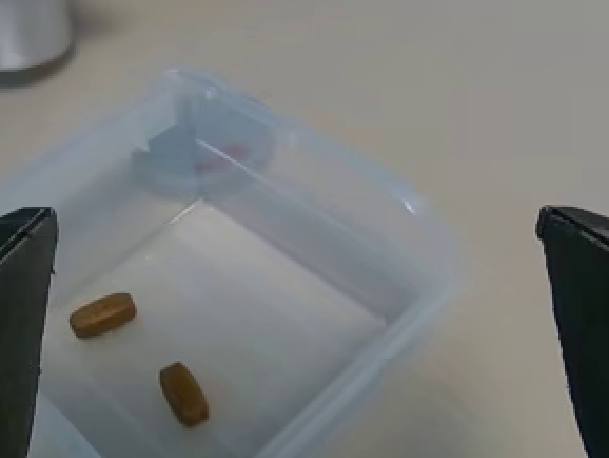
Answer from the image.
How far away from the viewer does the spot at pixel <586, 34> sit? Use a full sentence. The distance between the camera and the spot at pixel <586, 34> comes out to 334 millimeters.
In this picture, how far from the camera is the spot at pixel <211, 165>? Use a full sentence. From the viewpoint of this photo, the spot at pixel <211, 165> is 293 millimeters away.
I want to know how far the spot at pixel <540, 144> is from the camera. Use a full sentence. The distance from the camera to the spot at pixel <540, 144> is 290 millimeters.
